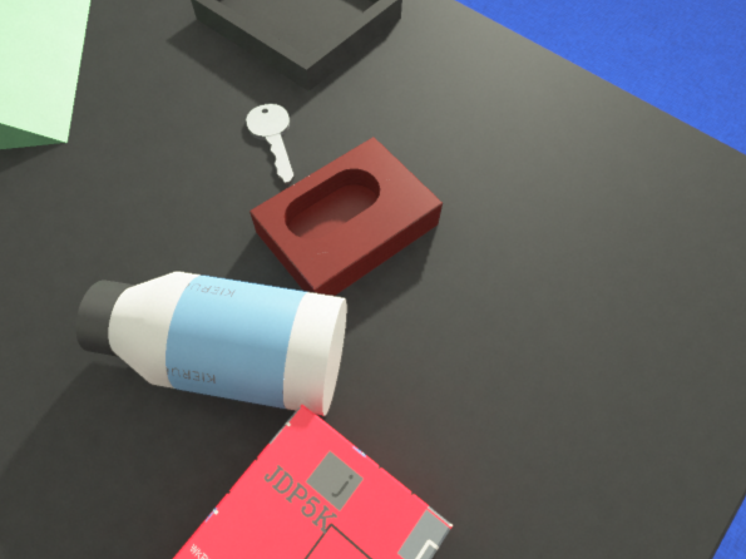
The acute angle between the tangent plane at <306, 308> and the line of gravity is 66 deg.
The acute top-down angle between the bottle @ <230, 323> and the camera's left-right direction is 10 deg.
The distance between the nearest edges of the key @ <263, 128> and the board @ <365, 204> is 14mm.
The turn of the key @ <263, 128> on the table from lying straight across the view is 63 deg.
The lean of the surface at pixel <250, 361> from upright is 53 deg.
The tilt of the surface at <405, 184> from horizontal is 0 deg.
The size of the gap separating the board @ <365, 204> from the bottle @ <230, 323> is 7mm.
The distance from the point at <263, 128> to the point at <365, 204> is 78mm.
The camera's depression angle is 62 deg.
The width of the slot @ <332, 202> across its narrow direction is 26mm.
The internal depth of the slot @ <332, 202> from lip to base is 13mm.
